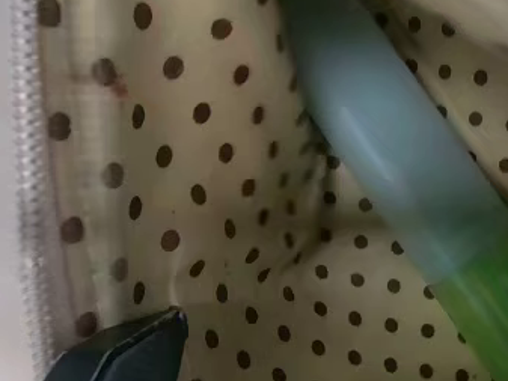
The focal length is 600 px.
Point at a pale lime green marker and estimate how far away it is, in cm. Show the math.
Position in the image: (498, 289)
Endpoints: (383, 215), (468, 155)
Size in the image = √((468 - 383)² + (215 - 155)²) = 104 px
Real size ≈ 2.3 cm
Distance = focal length · real size / size in the image = 600 · 2.3 / 104 = 13.3 cm
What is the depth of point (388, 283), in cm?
13.2
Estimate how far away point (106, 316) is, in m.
0.087
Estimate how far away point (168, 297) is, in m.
0.099
